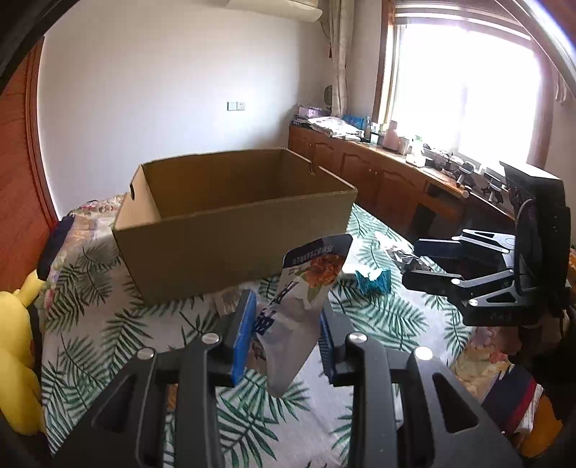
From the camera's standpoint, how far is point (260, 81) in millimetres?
1680

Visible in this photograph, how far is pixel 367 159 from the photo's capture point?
1415 millimetres

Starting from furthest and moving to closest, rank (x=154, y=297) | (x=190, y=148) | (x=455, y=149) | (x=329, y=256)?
(x=190, y=148) → (x=455, y=149) → (x=154, y=297) → (x=329, y=256)

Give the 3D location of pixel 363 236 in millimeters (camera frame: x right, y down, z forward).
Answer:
(152, -6, 420)

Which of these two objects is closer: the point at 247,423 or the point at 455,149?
the point at 247,423

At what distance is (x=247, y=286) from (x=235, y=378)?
22.7 centimetres

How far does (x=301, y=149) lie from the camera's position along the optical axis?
6.740 feet

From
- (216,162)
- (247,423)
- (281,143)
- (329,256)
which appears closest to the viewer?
(329,256)

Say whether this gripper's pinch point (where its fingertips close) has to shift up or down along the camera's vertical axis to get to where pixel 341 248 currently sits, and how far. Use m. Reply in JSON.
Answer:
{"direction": "up", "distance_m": 0.030}

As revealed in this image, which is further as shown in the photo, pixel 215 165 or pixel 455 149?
pixel 455 149

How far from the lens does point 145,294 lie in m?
0.23

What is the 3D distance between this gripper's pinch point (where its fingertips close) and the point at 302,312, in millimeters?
35

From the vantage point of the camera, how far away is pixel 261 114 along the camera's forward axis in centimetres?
188.9

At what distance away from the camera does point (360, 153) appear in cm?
145.2

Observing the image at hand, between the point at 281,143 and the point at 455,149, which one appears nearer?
the point at 455,149

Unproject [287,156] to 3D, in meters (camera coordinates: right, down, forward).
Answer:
(0.003, -0.173, 0.437)

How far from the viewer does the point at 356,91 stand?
166.9 centimetres

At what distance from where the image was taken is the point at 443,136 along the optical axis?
123.9 cm

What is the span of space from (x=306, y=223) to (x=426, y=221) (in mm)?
1405

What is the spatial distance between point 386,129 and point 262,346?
71.32 inches

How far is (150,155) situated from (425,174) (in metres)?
2.10

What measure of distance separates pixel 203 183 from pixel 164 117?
64.68 inches

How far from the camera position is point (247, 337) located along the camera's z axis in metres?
0.09

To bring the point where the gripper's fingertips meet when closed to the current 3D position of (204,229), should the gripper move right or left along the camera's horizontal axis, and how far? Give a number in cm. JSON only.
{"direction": "left", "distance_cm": 8.3}

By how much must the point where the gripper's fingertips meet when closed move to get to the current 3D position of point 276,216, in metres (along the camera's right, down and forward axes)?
(-0.011, -0.061, 0.116)

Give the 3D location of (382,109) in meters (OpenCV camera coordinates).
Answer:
(0.839, -1.136, 1.554)

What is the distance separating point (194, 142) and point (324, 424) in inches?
82.33
